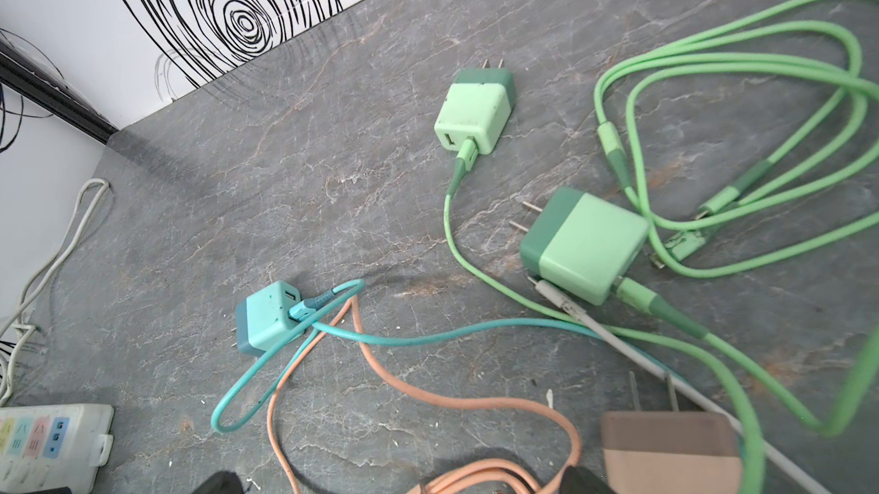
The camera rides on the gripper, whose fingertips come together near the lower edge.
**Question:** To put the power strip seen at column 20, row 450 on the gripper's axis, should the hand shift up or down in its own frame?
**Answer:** To aim directly at the power strip seen at column 20, row 450, the end effector must shift, in its own frame, down.

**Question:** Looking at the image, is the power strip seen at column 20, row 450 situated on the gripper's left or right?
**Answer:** With the gripper as reference, the power strip seen at column 20, row 450 sits to the left.

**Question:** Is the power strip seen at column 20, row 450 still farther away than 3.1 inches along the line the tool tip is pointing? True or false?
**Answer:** true

